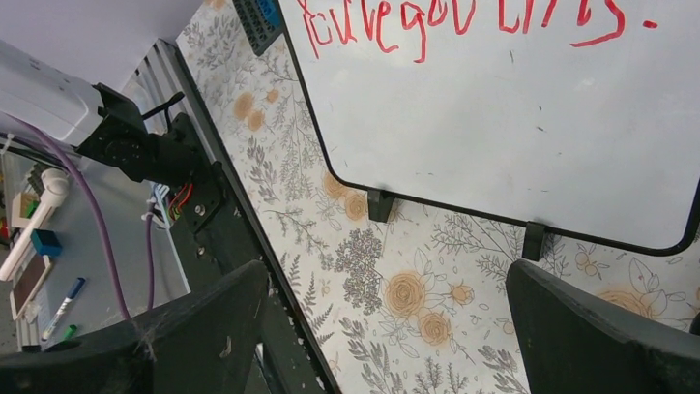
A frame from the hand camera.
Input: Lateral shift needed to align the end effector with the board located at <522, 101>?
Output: right by 8.3 cm
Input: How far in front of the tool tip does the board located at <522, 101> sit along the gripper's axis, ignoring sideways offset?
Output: 13.9 cm
